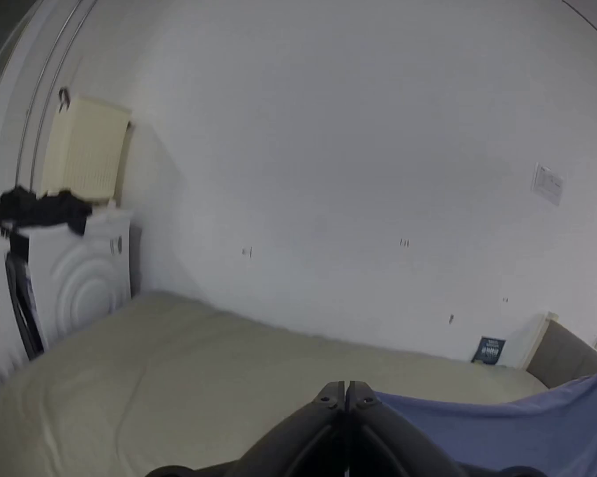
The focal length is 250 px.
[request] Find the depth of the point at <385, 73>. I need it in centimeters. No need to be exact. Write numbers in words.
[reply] Ninety centimetres.
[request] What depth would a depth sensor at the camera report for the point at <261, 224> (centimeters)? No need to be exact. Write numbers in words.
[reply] One hundred eight centimetres.
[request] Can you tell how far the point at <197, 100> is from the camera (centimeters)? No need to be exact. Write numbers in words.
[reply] One hundred six centimetres.
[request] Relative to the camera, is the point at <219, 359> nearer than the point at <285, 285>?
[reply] Yes.
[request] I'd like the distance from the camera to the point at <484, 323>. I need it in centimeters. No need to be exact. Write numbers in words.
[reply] Ninety-four centimetres.
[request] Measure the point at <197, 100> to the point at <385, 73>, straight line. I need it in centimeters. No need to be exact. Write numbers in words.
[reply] Eighty-five centimetres.
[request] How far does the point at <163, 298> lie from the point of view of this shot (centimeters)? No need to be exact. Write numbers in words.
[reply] One hundred three centimetres.
